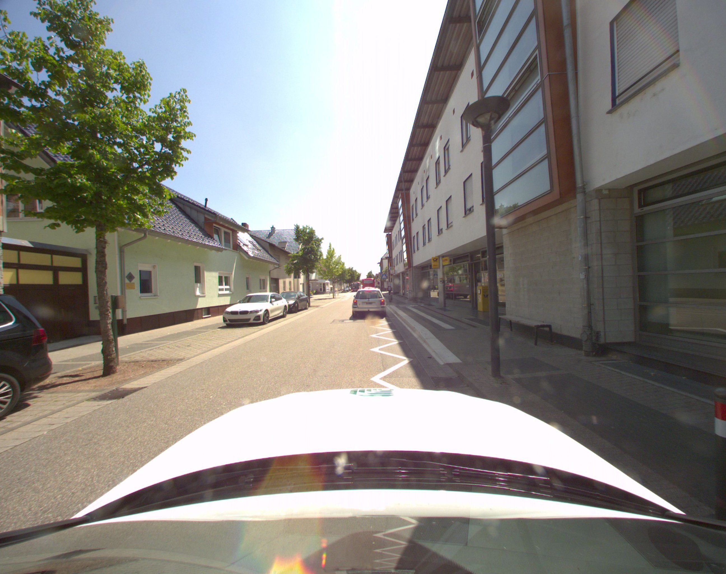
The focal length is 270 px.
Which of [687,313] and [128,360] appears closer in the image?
[687,313]

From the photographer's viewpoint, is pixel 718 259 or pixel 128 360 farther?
pixel 718 259

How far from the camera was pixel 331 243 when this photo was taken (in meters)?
41.7

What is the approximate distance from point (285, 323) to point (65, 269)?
7.73 metres

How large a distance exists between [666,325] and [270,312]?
12966 millimetres

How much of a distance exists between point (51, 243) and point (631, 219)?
1741 cm

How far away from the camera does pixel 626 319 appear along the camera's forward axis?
5033 millimetres

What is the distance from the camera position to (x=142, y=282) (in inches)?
459

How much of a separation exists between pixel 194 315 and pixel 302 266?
9.54m

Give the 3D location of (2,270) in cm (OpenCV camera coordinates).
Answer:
(-931, -38, 691)

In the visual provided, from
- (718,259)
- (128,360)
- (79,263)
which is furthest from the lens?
(718,259)

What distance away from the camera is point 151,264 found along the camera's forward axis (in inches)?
466

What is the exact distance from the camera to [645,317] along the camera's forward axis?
16.3 feet

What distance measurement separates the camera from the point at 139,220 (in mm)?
6727

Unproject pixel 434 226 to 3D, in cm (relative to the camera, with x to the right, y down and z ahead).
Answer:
(408, -357, 1671)

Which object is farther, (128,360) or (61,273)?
(61,273)

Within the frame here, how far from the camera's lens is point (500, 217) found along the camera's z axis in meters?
7.54

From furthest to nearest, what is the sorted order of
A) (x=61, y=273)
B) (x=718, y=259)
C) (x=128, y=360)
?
(x=718, y=259), (x=61, y=273), (x=128, y=360)

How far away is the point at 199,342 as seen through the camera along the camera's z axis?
8.42 metres

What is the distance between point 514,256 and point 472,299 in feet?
24.2

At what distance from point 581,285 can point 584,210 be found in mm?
1427

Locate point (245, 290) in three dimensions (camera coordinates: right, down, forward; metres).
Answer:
(-9.54, 0.39, 21.08)

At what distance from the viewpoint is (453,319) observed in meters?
10.7
